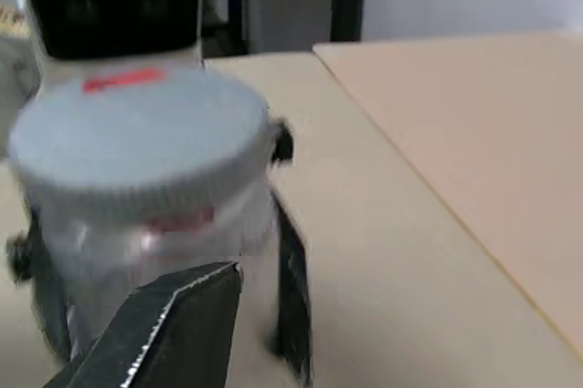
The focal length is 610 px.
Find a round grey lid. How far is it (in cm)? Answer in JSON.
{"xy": [146, 143], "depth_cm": 11.2}
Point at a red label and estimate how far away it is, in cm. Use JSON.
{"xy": [149, 74], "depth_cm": 14.0}
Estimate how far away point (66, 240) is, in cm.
10.9
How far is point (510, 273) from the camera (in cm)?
41.5
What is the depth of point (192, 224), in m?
0.110
